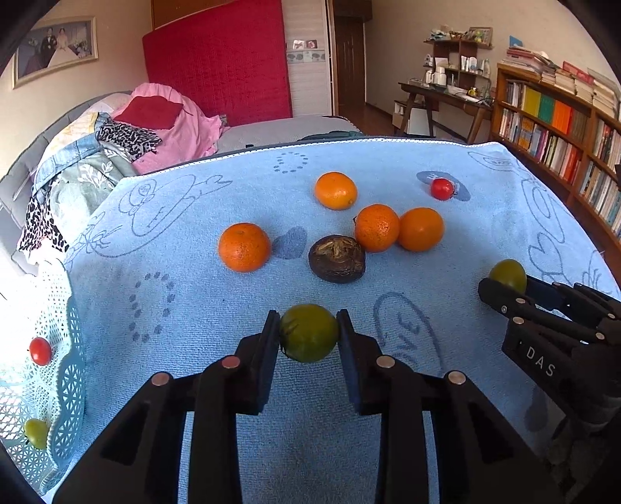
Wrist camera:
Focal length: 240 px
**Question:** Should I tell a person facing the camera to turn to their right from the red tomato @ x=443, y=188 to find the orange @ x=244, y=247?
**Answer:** yes

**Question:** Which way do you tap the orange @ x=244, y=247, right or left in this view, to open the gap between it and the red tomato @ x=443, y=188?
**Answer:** left

